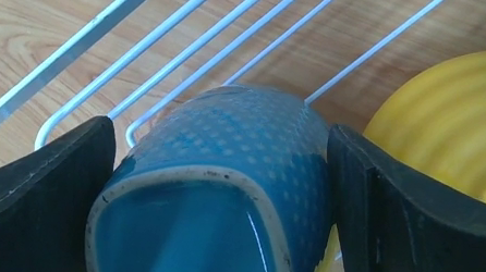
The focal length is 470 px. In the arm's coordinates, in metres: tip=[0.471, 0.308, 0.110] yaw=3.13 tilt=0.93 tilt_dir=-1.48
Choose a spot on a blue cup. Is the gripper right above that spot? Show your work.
Blue cup: pixel (213, 236)
Going straight down, the gripper lands at: (219, 129)
Offset right in the picture ≈ 0.006 m
Offset up in the picture ≈ -0.022 m
Picture right, in the arm's axes = (cos(yaw), sin(yaw)) = (cos(3.13), sin(3.13)) = (-1.000, 0.012)
Picture up, in the arm's axes = (-sin(yaw), cos(yaw)) = (-0.012, -1.000)
Move = offset right * picture right + offset up * picture up = 0.006 * (-1.000, 0.012) + (-0.022) * (-0.012, -1.000) = (-0.006, 0.022) m
Goal = tip + move = (0.471, 0.308) + (-0.006, 0.022) = (0.465, 0.330) m
Length of the move = sqrt((-0.006)^2 + 0.022^2) = 0.023 m
Lined up (within 0.02 m)? 0.023 >= 0.02, so no
